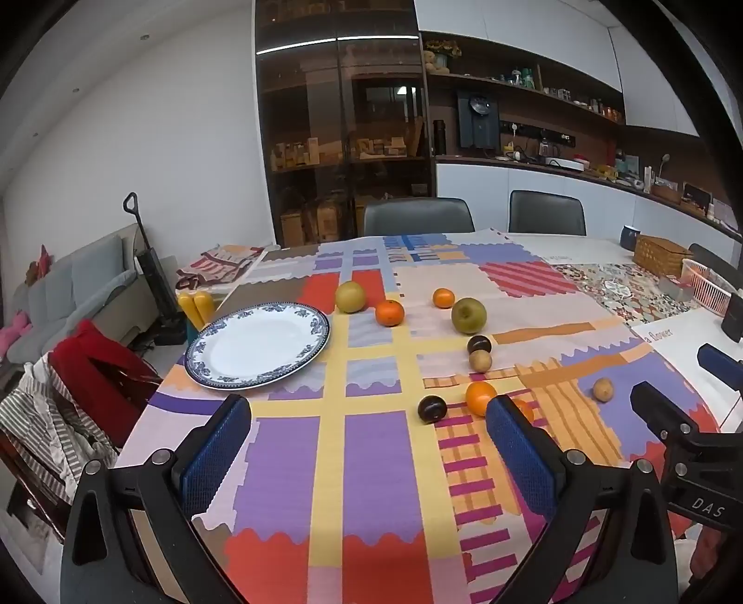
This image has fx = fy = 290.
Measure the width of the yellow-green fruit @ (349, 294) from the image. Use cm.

Approx. 4.7 centimetres.

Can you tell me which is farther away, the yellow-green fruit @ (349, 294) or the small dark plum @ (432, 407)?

The yellow-green fruit.

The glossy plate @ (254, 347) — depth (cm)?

Approx. 38.1 centimetres.

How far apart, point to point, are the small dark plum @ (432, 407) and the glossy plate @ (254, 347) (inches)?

Approx. 10.2 inches.

